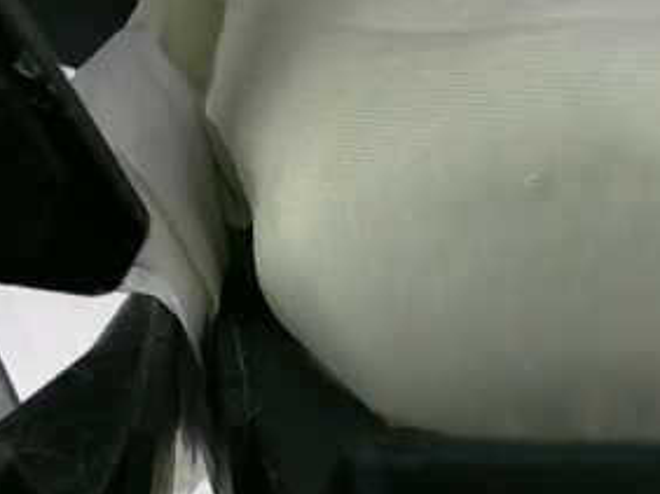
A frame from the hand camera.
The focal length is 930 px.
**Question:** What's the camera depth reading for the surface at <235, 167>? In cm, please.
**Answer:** 12.9

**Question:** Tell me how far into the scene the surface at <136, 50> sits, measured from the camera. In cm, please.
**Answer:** 12.5

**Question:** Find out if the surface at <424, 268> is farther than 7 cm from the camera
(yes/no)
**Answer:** Yes

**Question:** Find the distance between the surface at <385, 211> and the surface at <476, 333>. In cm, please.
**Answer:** 1.7

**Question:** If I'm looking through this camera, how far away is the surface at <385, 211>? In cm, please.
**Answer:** 10.8

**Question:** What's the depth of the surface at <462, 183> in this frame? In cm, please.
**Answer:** 10.4

